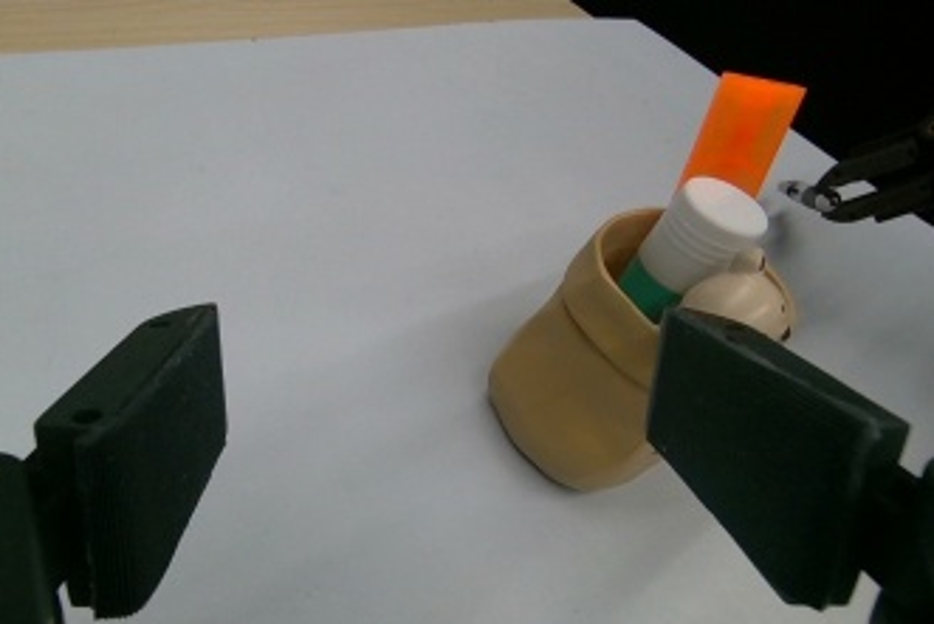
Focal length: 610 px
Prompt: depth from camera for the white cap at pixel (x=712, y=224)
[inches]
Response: 6.6 in.

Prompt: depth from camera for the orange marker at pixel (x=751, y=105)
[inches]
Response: 7.5 in.

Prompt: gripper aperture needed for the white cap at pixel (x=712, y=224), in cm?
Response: 2.2 cm.

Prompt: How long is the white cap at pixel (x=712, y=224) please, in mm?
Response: 34 mm.

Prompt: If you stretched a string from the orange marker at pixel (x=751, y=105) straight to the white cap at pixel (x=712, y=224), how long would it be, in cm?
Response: 5.3 cm.

